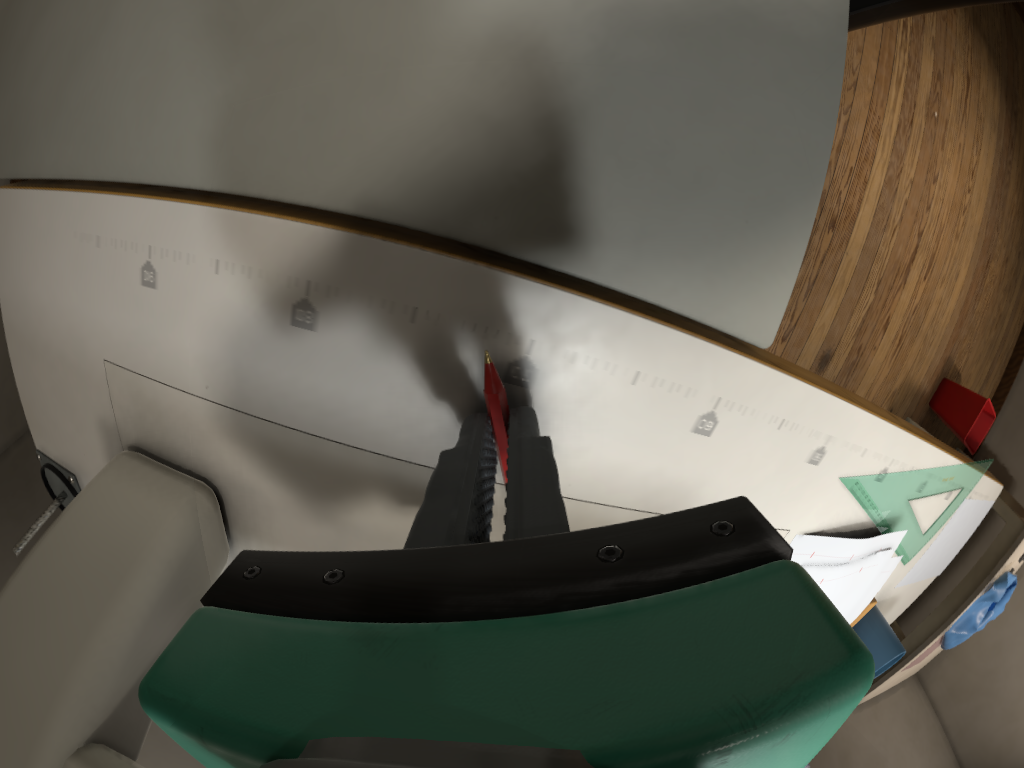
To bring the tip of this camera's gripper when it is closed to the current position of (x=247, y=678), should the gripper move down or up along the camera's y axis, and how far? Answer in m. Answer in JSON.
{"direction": "down", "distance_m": 0.020}

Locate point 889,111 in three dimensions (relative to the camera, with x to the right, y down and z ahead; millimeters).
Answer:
(1124, -811, 653)

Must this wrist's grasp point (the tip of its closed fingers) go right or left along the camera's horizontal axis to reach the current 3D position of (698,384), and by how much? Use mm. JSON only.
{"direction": "right", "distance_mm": 93}

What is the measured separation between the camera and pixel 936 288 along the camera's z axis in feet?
2.944

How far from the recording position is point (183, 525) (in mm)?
169

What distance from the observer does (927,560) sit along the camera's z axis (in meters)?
0.318

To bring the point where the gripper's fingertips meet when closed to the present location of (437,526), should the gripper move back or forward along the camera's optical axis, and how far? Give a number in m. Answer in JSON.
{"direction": "back", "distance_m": 0.087}

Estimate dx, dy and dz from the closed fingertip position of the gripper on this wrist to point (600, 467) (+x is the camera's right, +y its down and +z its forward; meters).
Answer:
(0.049, 0.020, 0.020)

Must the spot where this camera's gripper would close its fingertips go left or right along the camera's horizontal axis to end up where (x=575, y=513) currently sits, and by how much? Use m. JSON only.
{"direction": "right", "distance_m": 0.039}

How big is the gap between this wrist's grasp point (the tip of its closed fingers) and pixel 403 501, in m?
0.074

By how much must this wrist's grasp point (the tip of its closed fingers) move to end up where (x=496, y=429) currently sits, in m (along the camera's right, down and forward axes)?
(-0.003, -0.003, -0.005)

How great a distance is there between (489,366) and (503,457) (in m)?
0.046

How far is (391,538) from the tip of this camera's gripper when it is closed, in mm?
105

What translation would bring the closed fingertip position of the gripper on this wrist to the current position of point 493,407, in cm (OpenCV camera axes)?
(-0.4, -1.3, -1.1)

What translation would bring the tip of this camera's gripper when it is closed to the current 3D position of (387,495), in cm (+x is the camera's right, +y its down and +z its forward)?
(-6.3, 3.7, 2.6)

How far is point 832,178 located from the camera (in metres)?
0.776

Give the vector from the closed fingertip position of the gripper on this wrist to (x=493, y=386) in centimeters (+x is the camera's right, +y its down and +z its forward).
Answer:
(-0.4, -2.2, -1.5)

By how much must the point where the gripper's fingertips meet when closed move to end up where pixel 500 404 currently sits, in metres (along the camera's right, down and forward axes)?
(-0.001, -0.014, -0.012)
